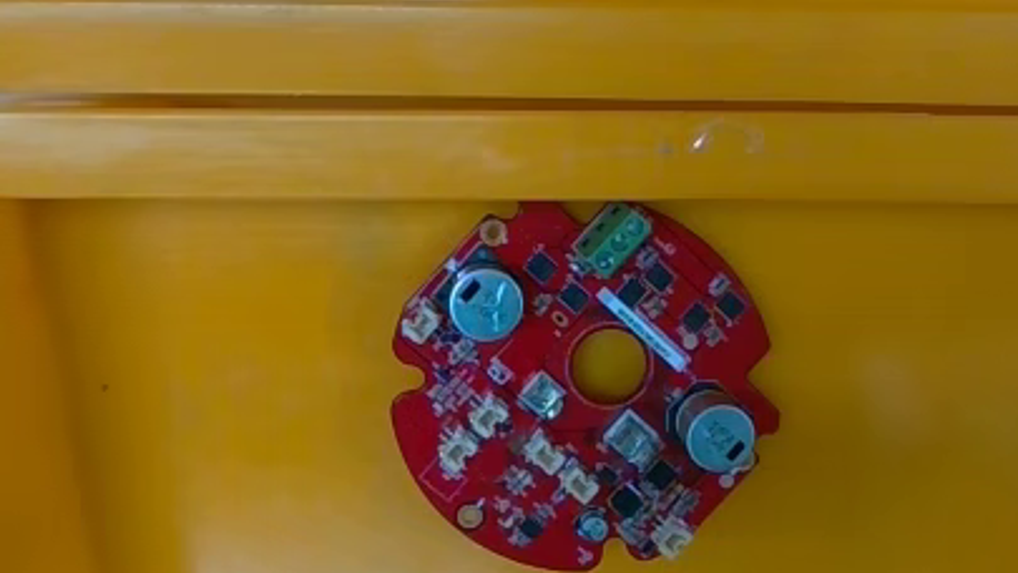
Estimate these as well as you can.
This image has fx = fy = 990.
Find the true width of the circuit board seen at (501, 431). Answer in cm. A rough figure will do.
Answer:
Around 9 cm
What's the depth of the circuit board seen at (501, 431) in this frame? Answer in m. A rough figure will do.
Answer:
Around 0.24 m
